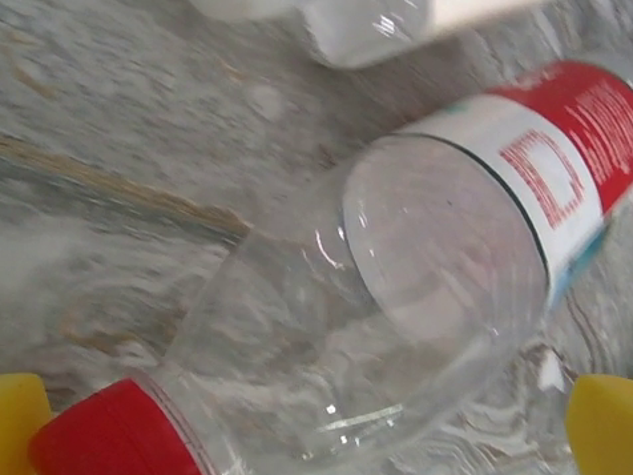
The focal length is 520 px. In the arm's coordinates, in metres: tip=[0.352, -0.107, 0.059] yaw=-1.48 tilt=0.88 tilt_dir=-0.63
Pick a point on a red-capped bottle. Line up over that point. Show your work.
Red-capped bottle: at (399, 288)
Where the gripper would land: (195, 376)
Error right in the picture: about 0.027 m
Error up in the picture: about 0.022 m
Picture right, in the arm's axes = (cos(yaw), sin(yaw)) = (cos(-1.48), sin(-1.48)) = (0.091, -0.996)
Picture up, in the arm's axes = (-sin(yaw), cos(yaw)) = (0.996, 0.091)
Move = error right * picture right + error up * picture up = 0.027 * (0.091, -0.996) + 0.022 * (0.996, 0.091) = (0.024, -0.025) m
New position = tip + move = (0.352, -0.107) + (0.024, -0.025) = (0.376, -0.132) m
Length of the move = sqrt(0.024^2 + (-0.025)^2) = 0.035 m
Lined up before the move (within 0.02 m)? 0.035 >= 0.02, so no
